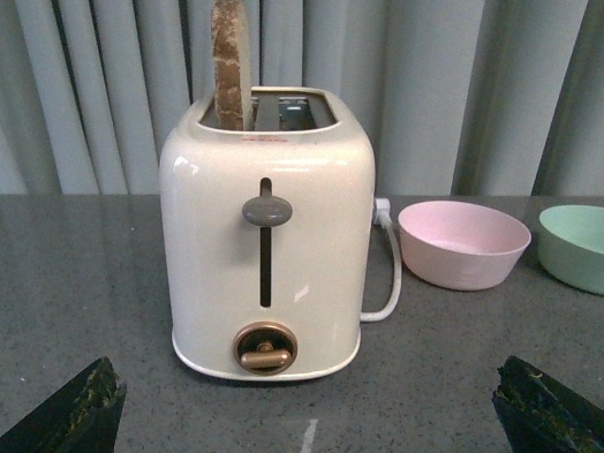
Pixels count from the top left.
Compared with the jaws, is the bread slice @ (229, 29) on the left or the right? Left.
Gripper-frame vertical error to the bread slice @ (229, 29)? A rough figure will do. 5 centimeters up.
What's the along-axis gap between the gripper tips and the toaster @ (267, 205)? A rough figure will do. 13 centimeters.
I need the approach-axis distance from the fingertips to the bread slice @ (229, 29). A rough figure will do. 24 centimeters.
